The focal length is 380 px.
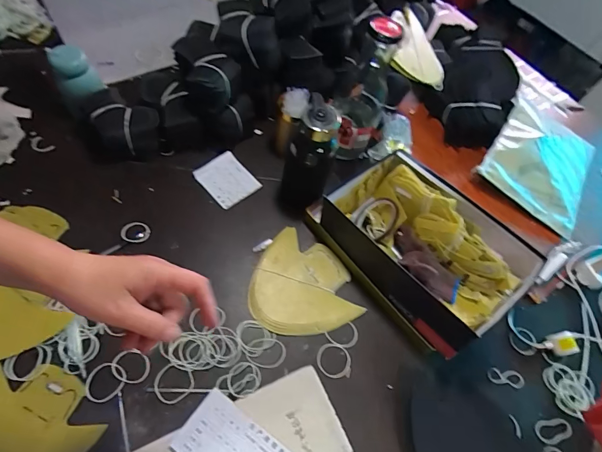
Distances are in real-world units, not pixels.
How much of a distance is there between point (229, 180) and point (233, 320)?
291 mm

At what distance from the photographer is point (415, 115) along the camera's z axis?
0.955 meters

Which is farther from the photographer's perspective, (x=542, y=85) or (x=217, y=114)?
(x=542, y=85)

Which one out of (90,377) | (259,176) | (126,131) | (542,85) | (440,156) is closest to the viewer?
(90,377)

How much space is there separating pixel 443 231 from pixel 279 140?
15.17 inches

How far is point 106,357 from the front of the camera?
0.587 metres

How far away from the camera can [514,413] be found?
0.627 metres

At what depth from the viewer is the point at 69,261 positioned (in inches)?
13.15

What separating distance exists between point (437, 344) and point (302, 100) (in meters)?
0.487

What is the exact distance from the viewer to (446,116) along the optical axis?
889 millimetres

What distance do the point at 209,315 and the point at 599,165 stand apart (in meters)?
1.012

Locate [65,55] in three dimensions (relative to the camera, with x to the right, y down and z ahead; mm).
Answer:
(-430, -312, 697)

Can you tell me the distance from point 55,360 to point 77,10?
2.975 ft

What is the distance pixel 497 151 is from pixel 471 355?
0.452 meters

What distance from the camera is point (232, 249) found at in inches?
27.79

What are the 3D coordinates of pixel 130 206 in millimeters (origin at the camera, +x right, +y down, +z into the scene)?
(-324, -36, 724)

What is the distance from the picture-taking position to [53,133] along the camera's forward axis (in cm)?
77.2

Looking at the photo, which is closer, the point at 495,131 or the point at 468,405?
the point at 468,405

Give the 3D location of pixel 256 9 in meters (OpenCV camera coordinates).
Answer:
(-0.085, -0.410, 0.724)

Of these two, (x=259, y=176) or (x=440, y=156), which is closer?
(x=259, y=176)

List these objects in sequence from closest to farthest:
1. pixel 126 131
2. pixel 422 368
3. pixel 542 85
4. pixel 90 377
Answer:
pixel 90 377 → pixel 422 368 → pixel 126 131 → pixel 542 85

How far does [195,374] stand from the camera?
1.952ft

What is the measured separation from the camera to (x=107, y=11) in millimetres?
1034
